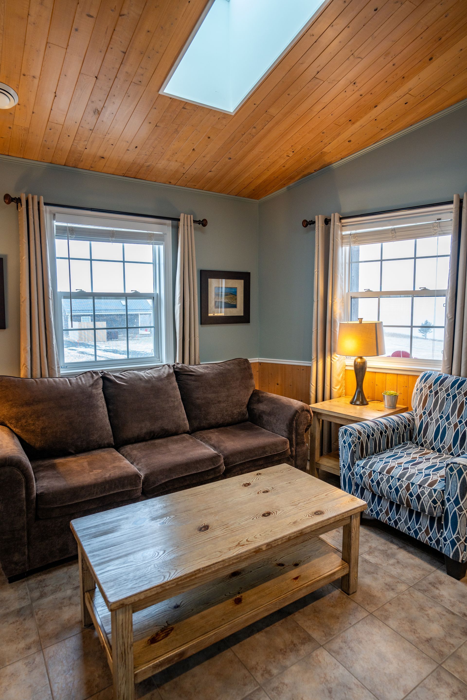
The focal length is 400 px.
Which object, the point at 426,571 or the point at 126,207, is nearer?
the point at 426,571

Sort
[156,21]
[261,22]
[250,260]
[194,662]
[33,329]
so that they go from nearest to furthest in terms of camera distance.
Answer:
[194,662] < [156,21] < [261,22] < [33,329] < [250,260]

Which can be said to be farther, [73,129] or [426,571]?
[73,129]

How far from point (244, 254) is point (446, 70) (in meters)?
2.25

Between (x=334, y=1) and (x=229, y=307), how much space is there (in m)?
2.53

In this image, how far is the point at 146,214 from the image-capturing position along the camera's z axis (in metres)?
3.53

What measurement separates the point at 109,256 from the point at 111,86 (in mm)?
1354

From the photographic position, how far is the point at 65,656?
1.62m

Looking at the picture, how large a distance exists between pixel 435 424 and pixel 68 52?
306cm

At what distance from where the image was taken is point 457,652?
5.30ft

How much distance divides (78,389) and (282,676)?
80.5 inches

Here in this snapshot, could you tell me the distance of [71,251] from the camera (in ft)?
10.8

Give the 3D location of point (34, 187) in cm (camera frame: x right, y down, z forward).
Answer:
(-151, -124, 304)

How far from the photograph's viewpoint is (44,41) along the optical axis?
2.03 m

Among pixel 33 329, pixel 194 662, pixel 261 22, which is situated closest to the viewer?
pixel 194 662

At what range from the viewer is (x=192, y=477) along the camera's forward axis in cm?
258

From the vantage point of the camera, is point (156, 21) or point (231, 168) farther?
point (231, 168)

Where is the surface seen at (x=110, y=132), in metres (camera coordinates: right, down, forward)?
(-0.86, -1.52, 2.80)

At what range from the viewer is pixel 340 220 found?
136 inches

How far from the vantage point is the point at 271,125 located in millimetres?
2941

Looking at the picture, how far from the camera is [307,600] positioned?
1.92 meters

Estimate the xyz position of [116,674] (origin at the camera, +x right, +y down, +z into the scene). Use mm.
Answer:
(-387, 1076, 1327)

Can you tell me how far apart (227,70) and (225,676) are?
3368mm
